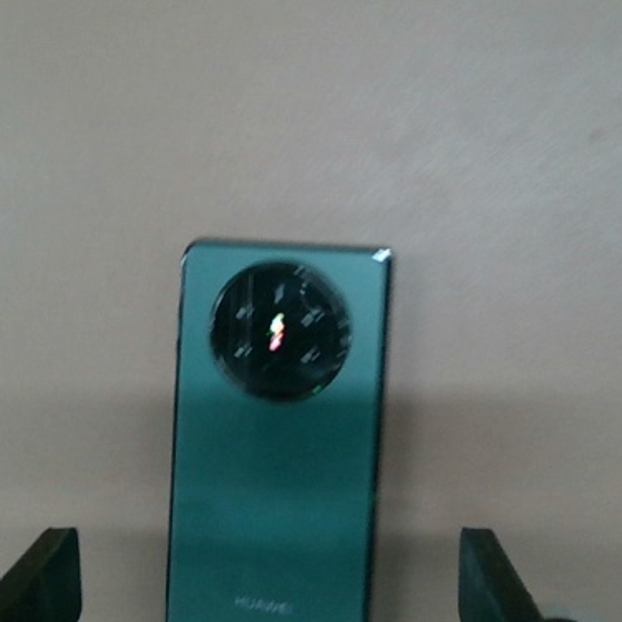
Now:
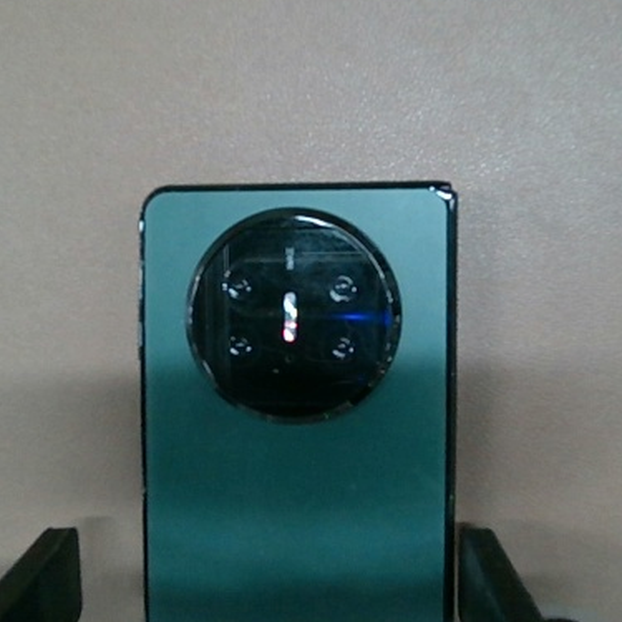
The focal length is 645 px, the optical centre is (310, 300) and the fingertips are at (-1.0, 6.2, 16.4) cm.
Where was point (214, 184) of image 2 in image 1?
[234, 239]
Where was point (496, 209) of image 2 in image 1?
[422, 267]
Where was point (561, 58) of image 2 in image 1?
[473, 166]
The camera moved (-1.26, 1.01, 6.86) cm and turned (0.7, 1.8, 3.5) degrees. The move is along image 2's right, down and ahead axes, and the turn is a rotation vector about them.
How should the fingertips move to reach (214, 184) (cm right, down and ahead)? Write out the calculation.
Same point in image 1: (234, 239)
Lens distortion: small
Without the rotation = (234, 239) rotated by (-0.7, -1.8, -3.5) degrees = (210, 252)
Parallax in y = 252 - 184 = 68 px
Pixels from centre = 252 - 300 = -48 px
Depth = (focal length * move down - pixels from centre * move ahead) / parallax = (645 * 1.01 - (-48) * 6.86) / 68 = (651.45 - (-329.28)) / 68 = 980.73 / 68 = 14.4 cm
Right of the camera = (x - centre x) * depth / focal length = (214 - 310) * 14.4 / 645 = -2.1 cm
Down from the camera = (y - centre y) * depth / focal length = (184 - 300) * 14.4 / 645 = -2.6 cm
Offset = (right, down, depth) - fingertips = (-2.1, -2.6, 14.4) - (-1.0, 6.2, 16.4) = (-1.1, -8.8, -2.0) cm
Is that point where the fingertips would close? no
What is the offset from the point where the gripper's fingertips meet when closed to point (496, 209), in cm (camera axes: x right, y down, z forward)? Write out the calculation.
Same point in image 1: (422, 267)
Lens distortion: small
Without the rotation = (422, 267) rotated by (-0.7, -1.8, -3.5) degrees = (399, 269)
Parallax in x = 399 - 496 = -97 px
Pixels from centre = 399 - 310 = 89 px
Depth = (focal length * move right - pixels from centre * move ahead) / parallax = (645 * (-1.26) - 89 * 6.86) / (-97) = (-812.7 - 610.54) / (-97) = -1423.24 / (-97) = 14.7 cm
Right of the camera = (x - centre x) * depth / focal length = (496 - 310) * 14.7 / 645 = 4.2 cm
Down from the camera = (y - centre y) * depth / focal length = (209 - 300) * 14.7 / 645 = -2.1 cm
Offset = (right, down, depth) - fingertips = (4.2, -2.1, 14.7) - (-1.0, 6.2, 16.4) = (5.2, -8.3, -1.7) cm
Is that point where the fingertips would close? no
